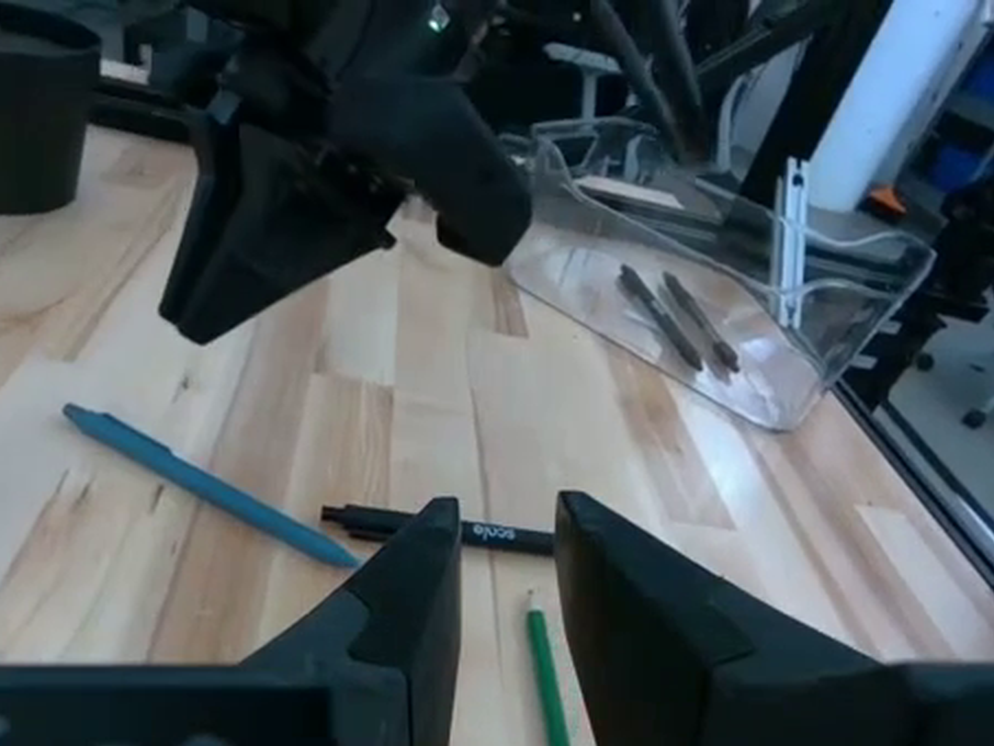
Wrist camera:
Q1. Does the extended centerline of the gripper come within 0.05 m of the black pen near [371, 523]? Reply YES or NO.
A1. NO

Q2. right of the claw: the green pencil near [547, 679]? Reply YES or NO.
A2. YES

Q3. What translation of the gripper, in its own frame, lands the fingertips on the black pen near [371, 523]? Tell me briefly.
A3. Go 0.039 m left, 0.092 m down and 0.162 m forward.

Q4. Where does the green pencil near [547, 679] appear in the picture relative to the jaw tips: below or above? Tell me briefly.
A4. The green pencil near [547, 679] appears below the jaw tips in the picture.

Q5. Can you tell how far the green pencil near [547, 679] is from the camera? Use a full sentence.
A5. From the lens, the green pencil near [547, 679] is about 0.255 m away.

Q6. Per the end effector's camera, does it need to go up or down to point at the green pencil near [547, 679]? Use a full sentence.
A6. To be aimed dead at the green pencil near [547, 679], I should move in my camera view down.

